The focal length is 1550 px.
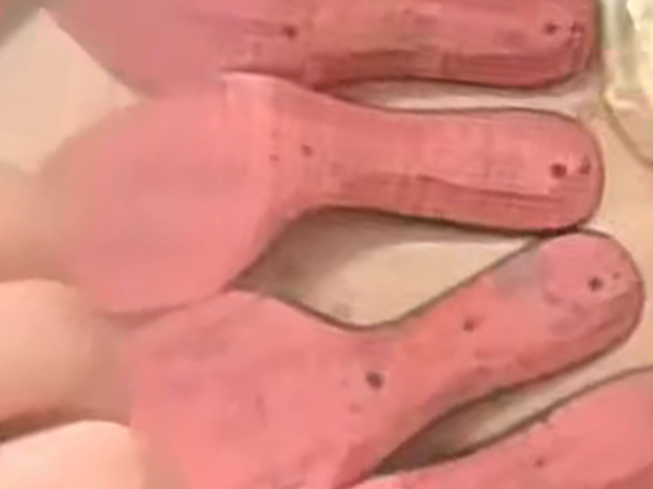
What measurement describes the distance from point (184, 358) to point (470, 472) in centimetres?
12.0

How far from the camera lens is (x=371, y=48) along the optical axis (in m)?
0.62

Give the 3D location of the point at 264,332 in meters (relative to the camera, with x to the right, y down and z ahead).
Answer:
(-0.024, 0.034, 0.594)

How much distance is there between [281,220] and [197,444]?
0.306 ft

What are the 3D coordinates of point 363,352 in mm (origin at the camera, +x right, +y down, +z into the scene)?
(14, 41, 584)

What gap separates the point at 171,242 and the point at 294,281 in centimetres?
5.3

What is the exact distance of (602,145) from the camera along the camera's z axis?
0.64m

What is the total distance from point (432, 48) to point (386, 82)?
2.3cm

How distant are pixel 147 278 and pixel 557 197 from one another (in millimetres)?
169

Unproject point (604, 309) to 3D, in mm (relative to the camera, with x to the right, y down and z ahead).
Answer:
(112, 26, 619)

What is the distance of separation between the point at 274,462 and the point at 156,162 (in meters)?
0.12

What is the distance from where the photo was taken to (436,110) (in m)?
0.63

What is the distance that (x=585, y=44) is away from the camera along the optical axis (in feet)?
2.06

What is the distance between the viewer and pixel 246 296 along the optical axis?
0.60 m

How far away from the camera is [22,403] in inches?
7.92

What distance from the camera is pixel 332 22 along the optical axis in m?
0.62

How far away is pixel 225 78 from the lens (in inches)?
23.56

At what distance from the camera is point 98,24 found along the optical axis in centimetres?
64.2
